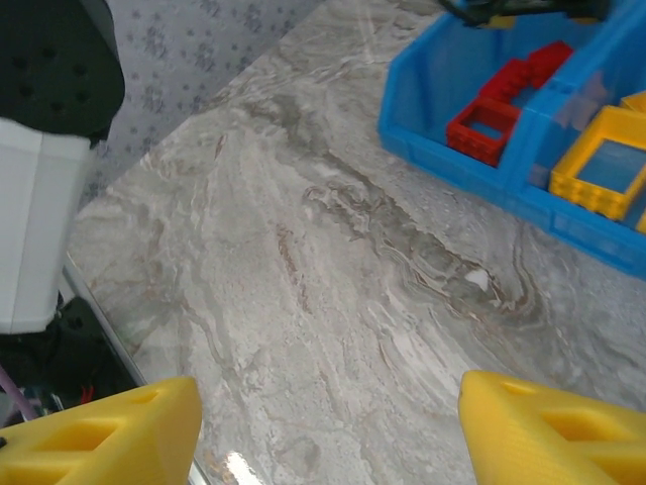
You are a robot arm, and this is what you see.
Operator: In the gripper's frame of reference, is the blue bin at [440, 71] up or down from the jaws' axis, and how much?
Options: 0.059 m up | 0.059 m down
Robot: 0.059 m up
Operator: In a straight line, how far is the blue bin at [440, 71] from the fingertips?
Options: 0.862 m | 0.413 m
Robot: 0.413 m
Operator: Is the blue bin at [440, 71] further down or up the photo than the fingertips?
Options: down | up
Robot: up
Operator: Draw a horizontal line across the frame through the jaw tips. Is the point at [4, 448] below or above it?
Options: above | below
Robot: below
